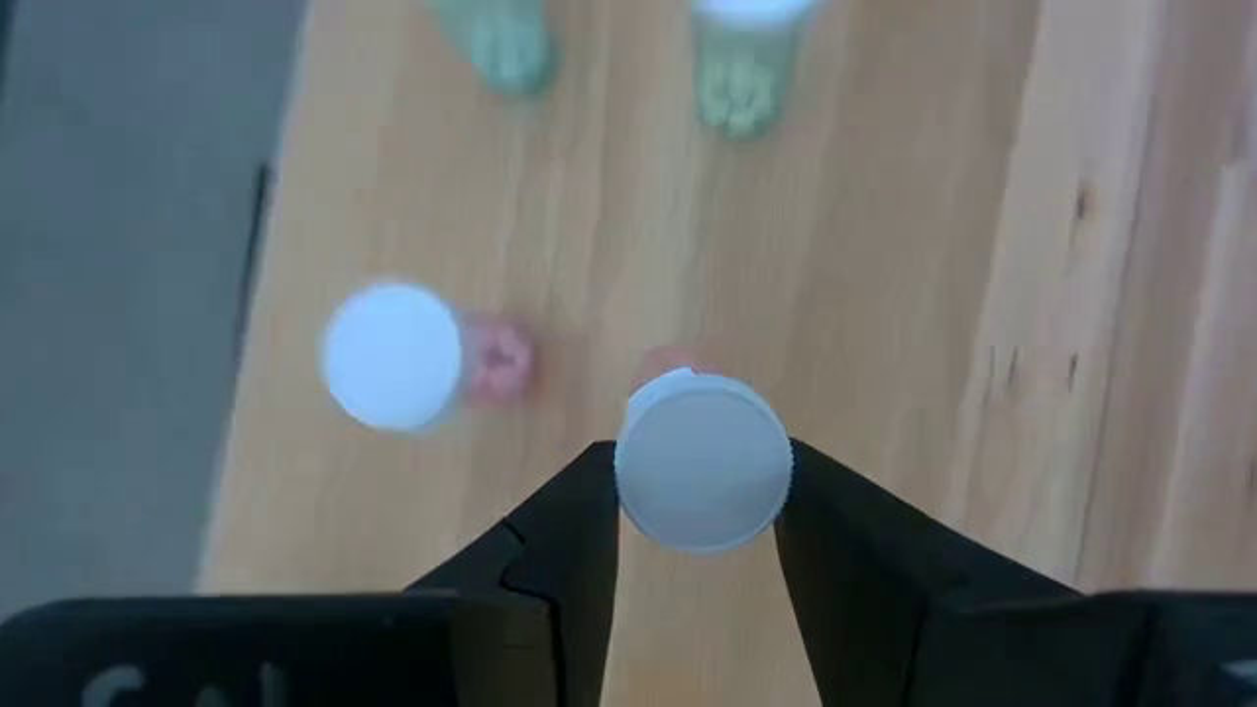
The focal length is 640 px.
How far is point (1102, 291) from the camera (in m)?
0.294
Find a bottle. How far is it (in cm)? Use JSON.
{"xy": [739, 87], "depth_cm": 16.3}
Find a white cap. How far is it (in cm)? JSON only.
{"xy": [704, 458], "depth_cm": 9.1}
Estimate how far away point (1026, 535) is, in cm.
29.6
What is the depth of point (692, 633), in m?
0.166
